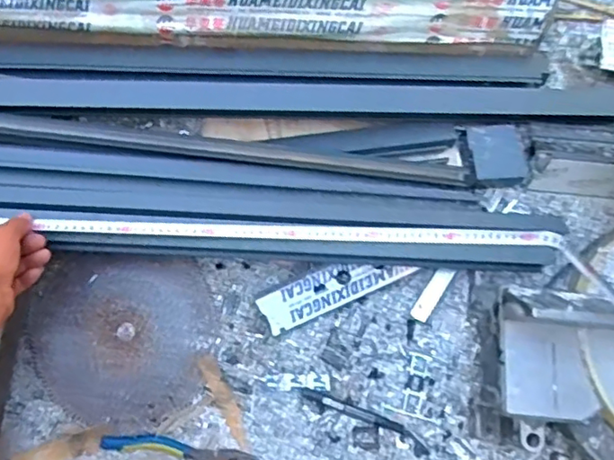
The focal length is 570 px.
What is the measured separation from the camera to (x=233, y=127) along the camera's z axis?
791 mm

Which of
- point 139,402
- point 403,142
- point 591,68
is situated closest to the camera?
point 139,402

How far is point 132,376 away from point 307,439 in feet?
0.76

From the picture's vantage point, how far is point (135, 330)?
72.9 cm

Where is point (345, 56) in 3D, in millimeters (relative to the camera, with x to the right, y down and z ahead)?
(51, -243, 814)

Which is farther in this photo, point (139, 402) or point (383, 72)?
point (383, 72)

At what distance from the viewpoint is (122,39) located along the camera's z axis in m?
0.74

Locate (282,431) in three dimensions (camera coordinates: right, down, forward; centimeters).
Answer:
(-3.3, 25.1, 73.1)

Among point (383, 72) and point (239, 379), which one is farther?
point (383, 72)

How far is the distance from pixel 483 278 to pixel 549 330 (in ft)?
0.32

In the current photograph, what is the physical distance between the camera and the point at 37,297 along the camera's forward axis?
710mm

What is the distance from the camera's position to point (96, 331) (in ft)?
2.36

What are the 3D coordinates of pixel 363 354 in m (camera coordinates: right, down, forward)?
(0.068, 0.158, 0.767)

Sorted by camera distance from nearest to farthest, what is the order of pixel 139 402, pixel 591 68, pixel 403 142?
pixel 139 402, pixel 403 142, pixel 591 68

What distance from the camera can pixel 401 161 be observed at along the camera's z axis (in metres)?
0.79

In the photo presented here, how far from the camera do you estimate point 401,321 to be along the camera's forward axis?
2.561ft

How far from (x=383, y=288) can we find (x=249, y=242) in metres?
0.20

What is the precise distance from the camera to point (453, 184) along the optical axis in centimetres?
79.5

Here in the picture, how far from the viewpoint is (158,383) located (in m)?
0.72

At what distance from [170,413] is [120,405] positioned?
0.208 ft

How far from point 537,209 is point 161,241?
1.629ft

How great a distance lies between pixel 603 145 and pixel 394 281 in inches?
12.75

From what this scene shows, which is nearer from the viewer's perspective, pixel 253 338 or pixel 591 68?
pixel 253 338
